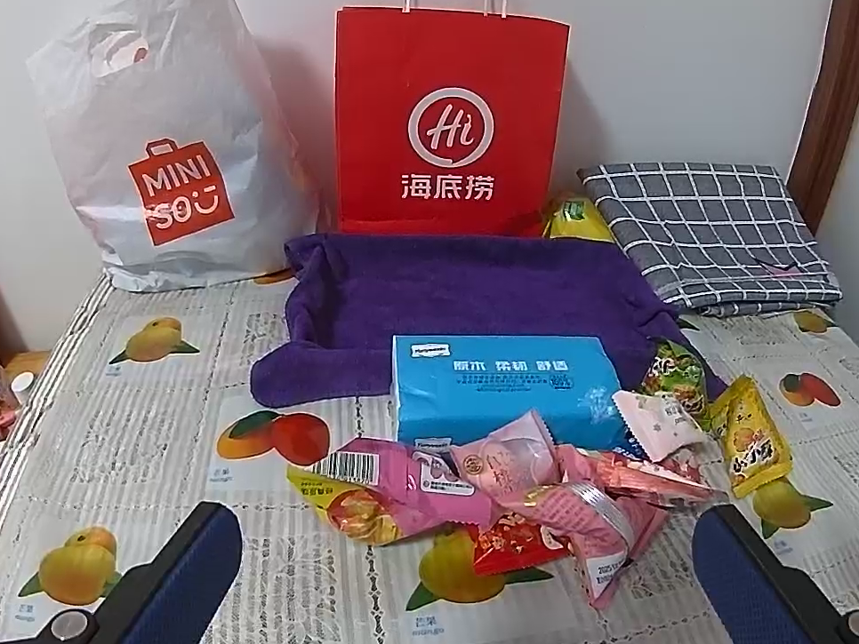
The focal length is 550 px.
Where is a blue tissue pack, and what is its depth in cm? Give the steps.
Pixel: (453, 387)
Edge pixels: (393, 390), (612, 393)
Span in the image = sqrt((612 - 393)^2 + (393 - 390)^2) = 219 px
Actual span: about 14.3 cm
Distance from the camera = focal length * actual span / span in the image = 550 * 14.3 / 219 = 35.9 cm
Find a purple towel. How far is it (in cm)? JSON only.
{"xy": [365, 287], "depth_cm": 53.7}
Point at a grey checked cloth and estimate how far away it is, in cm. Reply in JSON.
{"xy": [720, 239], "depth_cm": 63.1}
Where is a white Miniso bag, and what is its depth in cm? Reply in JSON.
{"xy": [172, 143], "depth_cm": 41.7}
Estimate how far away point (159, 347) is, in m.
0.44
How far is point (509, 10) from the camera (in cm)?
53.3
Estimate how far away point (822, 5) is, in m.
0.55
